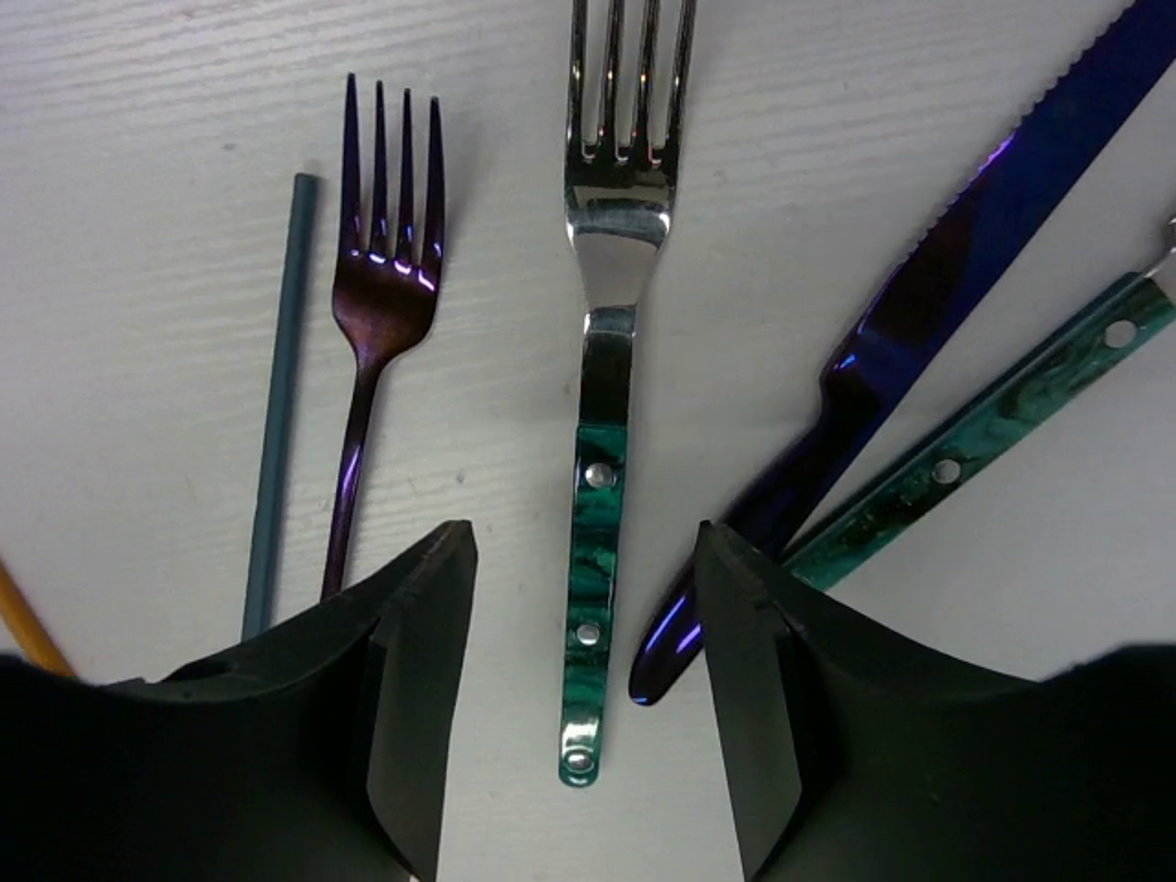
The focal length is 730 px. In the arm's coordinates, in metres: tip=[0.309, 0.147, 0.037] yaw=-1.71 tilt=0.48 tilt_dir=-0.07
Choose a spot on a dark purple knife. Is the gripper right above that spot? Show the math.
Dark purple knife: pixel (925, 302)
Going straight down, the gripper lands at: (586, 489)
Error right in the picture ≈ 0.075 m
Error up in the picture ≈ 0.043 m
Picture right, in the arm's axes = (cos(yaw), sin(yaw)) = (cos(-1.71), sin(-1.71)) = (-0.139, -0.990)
Picture up, in the arm's axes = (-sin(yaw), cos(yaw)) = (0.990, -0.139)
Move = error right × picture right + error up × picture up = 0.075 × (-0.139, -0.990) + 0.043 × (0.990, -0.139) = (0.032, -0.080) m
Target = tip + move = (0.309, 0.147) + (0.032, -0.080) = (0.341, 0.067) m
Distance to move = √(0.032² + (-0.080)²) = 0.086 m
Lined up (within 0.02 m)? 0.086 ≥ 0.02, so no
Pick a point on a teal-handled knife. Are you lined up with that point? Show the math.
Teal-handled knife: pixel (1132, 311)
Going straight down, the gripper lands at: (586, 489)
Error right in the picture ≈ 0.118 m
Error up in the picture ≈ 0.041 m
Picture right, in the arm's axes = (cos(yaw), sin(yaw)) = (cos(-1.71), sin(-1.71)) = (-0.139, -0.990)
Picture up, in the arm's axes = (-sin(yaw), cos(yaw)) = (0.990, -0.139)
Move = error right × picture right + error up × picture up = 0.118 × (-0.139, -0.990) + 0.041 × (0.990, -0.139) = (0.024, -0.123) m
Target = tip + move = (0.309, 0.147) + (0.024, -0.123) = (0.333, 0.024) m
Distance to move = √(0.024² + (-0.123)²) = 0.125 m
Lined up (within 0.02 m)? 0.125 ≥ 0.02, so no
